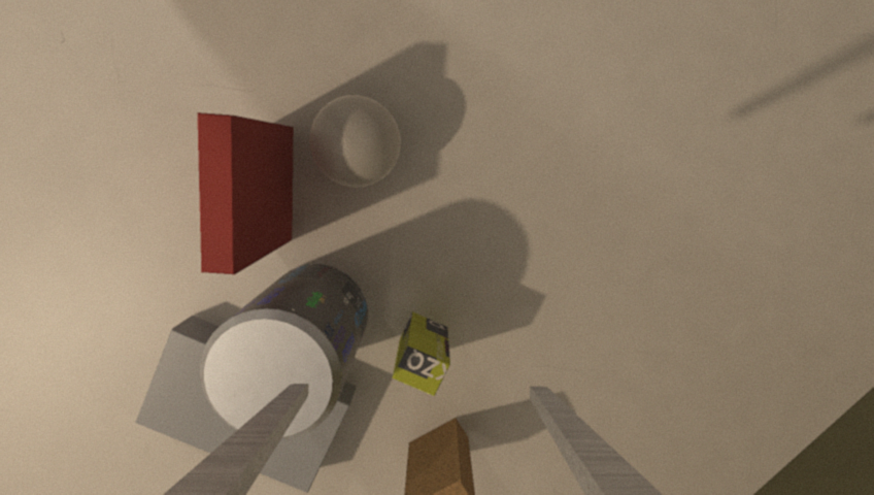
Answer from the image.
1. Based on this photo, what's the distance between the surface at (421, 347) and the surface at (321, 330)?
7.4 cm.
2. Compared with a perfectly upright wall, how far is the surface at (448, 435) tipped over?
0 degrees.
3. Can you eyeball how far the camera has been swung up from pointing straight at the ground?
11 degrees.
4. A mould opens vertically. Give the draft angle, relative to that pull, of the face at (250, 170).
0 degrees.
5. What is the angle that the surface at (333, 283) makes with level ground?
90 degrees.
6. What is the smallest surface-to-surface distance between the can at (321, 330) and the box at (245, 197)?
1.9 cm.
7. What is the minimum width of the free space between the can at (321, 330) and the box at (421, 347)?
2.6 cm.
